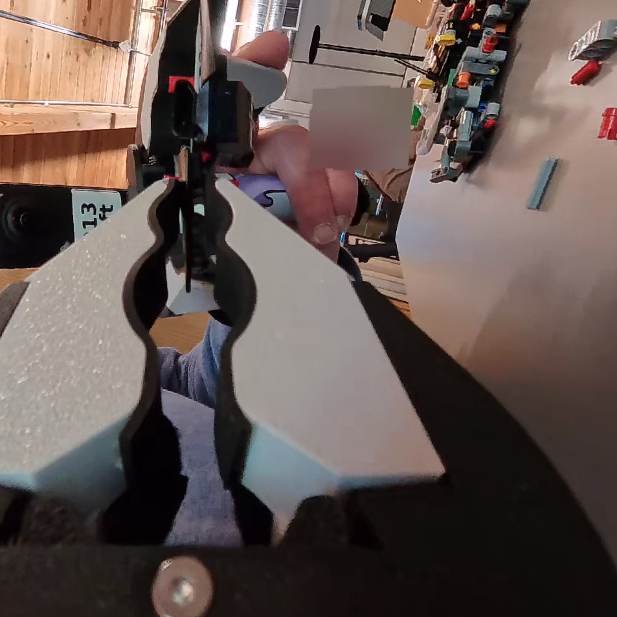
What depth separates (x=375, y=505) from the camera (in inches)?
2.68

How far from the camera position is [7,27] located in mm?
2783

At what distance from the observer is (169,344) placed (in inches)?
34.19

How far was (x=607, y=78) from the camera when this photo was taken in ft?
0.694

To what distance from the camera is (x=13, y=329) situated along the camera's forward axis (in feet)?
0.249

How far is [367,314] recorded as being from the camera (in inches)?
3.66

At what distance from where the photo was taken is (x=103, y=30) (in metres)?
3.908

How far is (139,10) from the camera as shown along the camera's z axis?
4.279 meters

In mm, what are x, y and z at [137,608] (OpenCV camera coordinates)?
(-17, 27, 50)

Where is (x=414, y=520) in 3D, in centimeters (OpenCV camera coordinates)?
(1.0, 2.3, 6.8)

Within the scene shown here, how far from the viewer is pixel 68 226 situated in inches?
10.15

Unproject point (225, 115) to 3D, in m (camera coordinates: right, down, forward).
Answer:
(-0.024, -0.053, 0.134)
